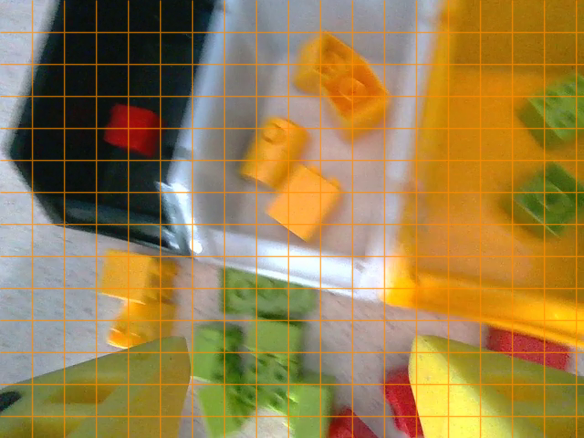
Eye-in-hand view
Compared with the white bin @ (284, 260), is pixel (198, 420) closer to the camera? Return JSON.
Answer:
{"answer": false}
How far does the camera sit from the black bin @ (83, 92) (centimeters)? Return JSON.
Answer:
{"answer_cm": 25.7}
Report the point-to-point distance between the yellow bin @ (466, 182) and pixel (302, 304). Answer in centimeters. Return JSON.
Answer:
{"answer_cm": 13.4}
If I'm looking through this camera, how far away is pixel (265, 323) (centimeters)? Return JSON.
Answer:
{"answer_cm": 21.7}
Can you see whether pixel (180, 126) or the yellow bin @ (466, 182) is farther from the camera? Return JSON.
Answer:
{"answer": "yellow bin @ (466, 182)"}
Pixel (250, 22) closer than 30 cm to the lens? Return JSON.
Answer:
{"answer": true}
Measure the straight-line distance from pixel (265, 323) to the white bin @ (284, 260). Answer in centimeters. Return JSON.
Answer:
{"answer_cm": 4.1}
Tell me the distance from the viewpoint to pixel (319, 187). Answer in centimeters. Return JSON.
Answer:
{"answer_cm": 22.1}
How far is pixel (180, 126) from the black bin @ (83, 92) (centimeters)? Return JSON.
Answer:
{"answer_cm": 11.6}
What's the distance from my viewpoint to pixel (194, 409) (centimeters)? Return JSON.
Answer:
{"answer_cm": 24.9}
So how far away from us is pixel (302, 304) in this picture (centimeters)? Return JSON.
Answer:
{"answer_cm": 23.7}
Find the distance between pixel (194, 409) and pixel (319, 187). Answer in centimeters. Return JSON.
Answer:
{"answer_cm": 17.8}
